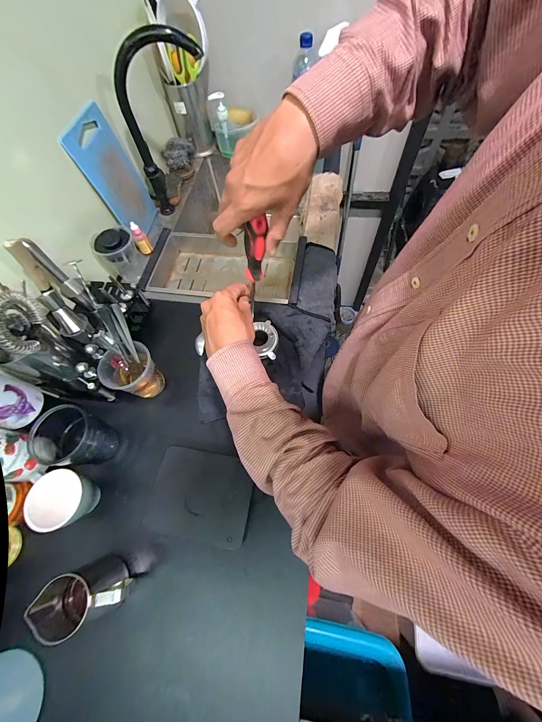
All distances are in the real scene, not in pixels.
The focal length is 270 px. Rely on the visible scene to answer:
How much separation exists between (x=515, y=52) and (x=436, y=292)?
0.733 feet

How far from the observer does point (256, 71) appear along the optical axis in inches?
31.07

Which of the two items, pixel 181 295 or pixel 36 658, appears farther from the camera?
pixel 181 295

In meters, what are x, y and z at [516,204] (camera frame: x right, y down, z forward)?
(0.141, -0.090, 0.157)

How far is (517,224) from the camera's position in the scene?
0.15m

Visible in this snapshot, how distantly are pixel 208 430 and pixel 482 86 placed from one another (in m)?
0.56

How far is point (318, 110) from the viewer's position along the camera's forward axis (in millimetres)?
248

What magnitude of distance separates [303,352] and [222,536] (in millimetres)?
343

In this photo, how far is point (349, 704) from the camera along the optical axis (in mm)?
581

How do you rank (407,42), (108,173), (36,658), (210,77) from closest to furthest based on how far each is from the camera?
(407,42) → (36,658) → (108,173) → (210,77)

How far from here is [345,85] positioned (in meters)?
0.24

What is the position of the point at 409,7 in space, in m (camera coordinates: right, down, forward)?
(0.119, -0.303, 0.236)

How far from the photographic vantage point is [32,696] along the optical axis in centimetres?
34.7

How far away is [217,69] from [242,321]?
0.86 meters

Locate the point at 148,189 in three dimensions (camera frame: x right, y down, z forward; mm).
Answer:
(-345, -482, 776)

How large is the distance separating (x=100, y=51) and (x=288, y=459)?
117.6 centimetres

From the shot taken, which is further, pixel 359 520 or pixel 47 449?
pixel 47 449

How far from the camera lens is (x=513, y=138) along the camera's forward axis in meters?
0.18

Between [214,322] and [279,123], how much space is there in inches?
8.57

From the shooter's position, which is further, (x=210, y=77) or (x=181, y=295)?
(x=210, y=77)

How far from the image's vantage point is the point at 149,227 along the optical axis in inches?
28.95

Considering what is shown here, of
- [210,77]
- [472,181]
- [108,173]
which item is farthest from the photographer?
[210,77]

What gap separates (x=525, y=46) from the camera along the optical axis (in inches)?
9.08
